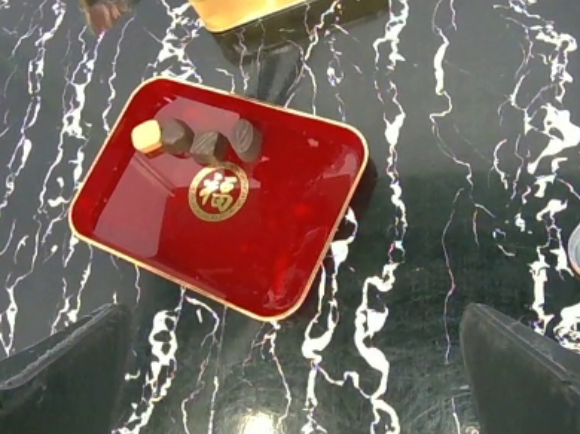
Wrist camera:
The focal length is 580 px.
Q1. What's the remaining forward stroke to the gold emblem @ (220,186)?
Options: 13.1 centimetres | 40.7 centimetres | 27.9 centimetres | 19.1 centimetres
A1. 27.9 centimetres

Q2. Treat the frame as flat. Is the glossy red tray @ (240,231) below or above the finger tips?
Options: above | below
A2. above

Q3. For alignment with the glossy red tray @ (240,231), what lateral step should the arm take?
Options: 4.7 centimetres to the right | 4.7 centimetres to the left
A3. 4.7 centimetres to the left

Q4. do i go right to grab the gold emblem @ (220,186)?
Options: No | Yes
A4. No

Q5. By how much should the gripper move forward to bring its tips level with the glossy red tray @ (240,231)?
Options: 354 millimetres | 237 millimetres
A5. 237 millimetres

